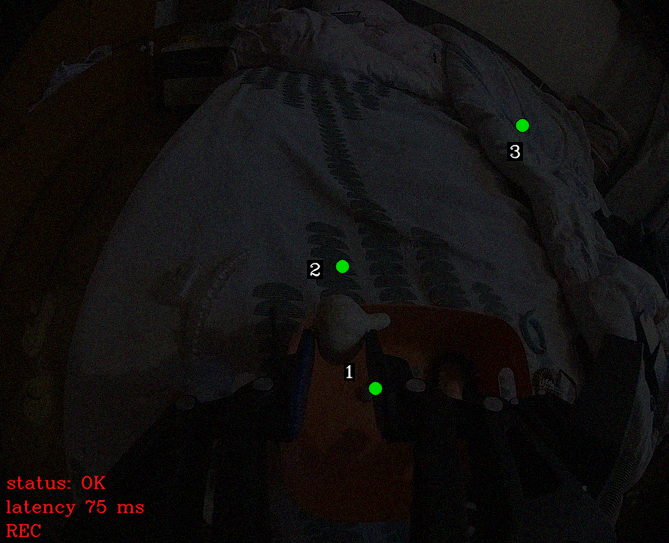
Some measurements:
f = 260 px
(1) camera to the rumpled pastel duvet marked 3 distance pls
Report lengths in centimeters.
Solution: 76.3
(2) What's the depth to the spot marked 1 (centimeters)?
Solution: 8.5
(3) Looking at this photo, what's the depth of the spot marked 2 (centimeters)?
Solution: 27.2
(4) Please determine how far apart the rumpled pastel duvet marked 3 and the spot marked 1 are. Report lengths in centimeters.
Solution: 124.3
